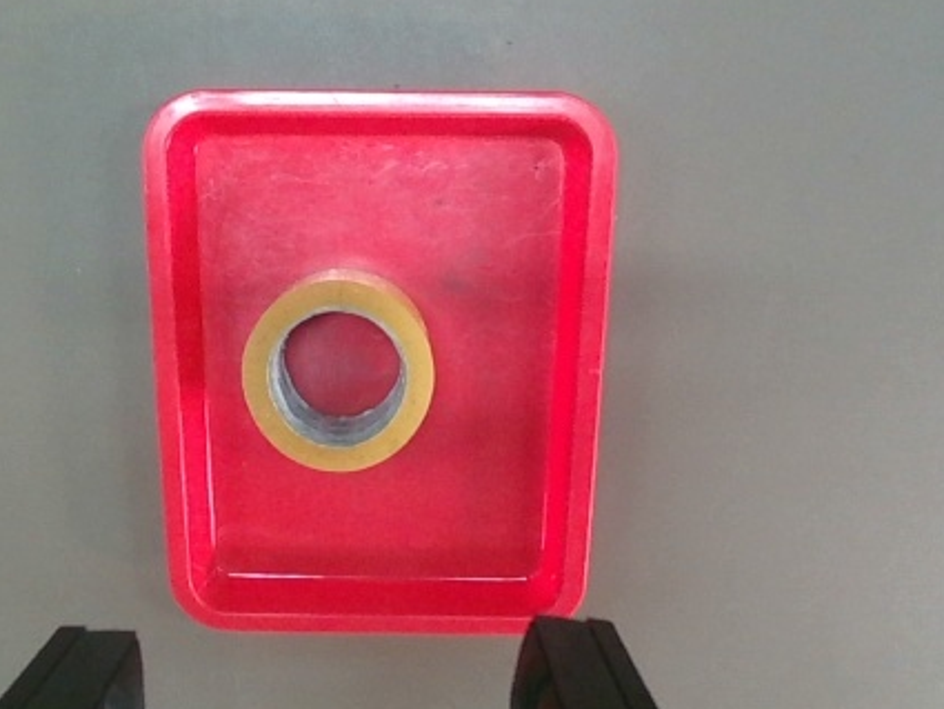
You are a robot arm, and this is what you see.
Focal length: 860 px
<question>How wide is the tape at (332, 443), so I know how far to open the claw?</question>
<answer>11.5 cm</answer>
<question>How broad is the red tray?</question>
<answer>26.4 cm</answer>
<question>In three-dimensional space, how far apart are the tape at (332, 443) and the red tray at (445, 210)?</question>
<answer>15.4 cm</answer>
